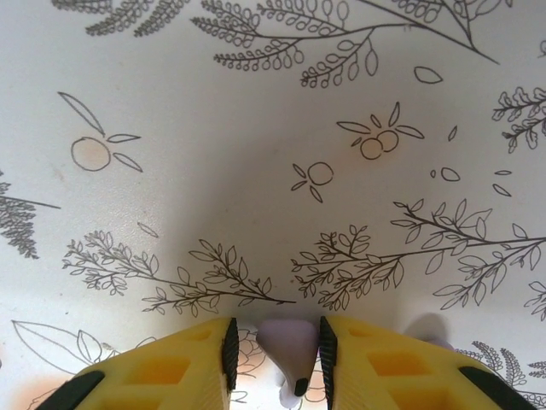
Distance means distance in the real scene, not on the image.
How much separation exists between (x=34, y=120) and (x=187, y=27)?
3.9 centimetres

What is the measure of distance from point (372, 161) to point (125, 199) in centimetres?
5.8

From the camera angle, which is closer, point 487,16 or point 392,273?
point 487,16

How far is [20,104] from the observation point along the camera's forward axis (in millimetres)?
70

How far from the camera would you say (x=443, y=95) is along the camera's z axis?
0.072 metres

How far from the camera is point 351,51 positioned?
0.068 m

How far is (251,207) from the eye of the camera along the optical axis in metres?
0.080

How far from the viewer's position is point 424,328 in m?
0.094

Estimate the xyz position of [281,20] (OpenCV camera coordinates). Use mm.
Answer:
(1, -37, 66)

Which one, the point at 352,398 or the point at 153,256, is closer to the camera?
the point at 352,398

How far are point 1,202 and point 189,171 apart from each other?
0.046 metres

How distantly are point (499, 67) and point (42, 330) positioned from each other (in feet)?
0.429

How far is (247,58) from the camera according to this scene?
68 millimetres

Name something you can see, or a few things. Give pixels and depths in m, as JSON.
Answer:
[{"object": "lilac earbud", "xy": [290, 346], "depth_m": 0.084}]

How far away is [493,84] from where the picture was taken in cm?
7.1

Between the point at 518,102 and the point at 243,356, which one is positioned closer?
the point at 518,102

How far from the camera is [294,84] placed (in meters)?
0.070

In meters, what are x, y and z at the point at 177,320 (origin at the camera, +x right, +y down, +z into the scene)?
(-0.027, 0.032, 0.091)
